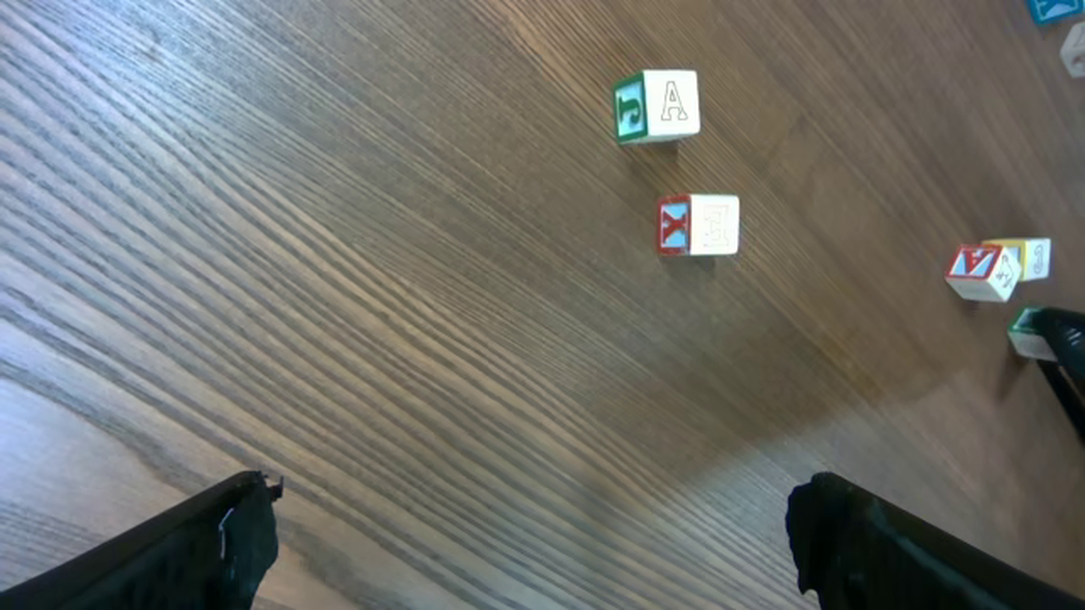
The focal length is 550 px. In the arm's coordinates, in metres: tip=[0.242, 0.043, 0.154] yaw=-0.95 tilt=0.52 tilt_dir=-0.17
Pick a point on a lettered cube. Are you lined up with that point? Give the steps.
Lettered cube: pixel (985, 270)
Where the gripper would land: (400, 345)
Gap right in the picture ≈ 0.393 m
Gap up in the picture ≈ 0.035 m
Picture right, in the arm's axes = (cos(yaw), sin(yaw)) = (cos(-0.95), sin(-0.95)) = (0.582, -0.813)
Picture up, in the arm's axes = (-sin(yaw), cos(yaw)) = (0.813, 0.582)
Move = gap right × picture right + gap up × picture up = 0.393 × (0.582, -0.813) + 0.035 × (0.813, 0.582) = (0.257, -0.299) m
New position = tip + move = (0.242, 0.043) + (0.257, -0.299) = (0.499, -0.256) m
Distance to move = √(0.257² + (-0.299)²) = 0.394 m
Lined up (within 0.02 m)? 0.394 ≥ 0.02, so no
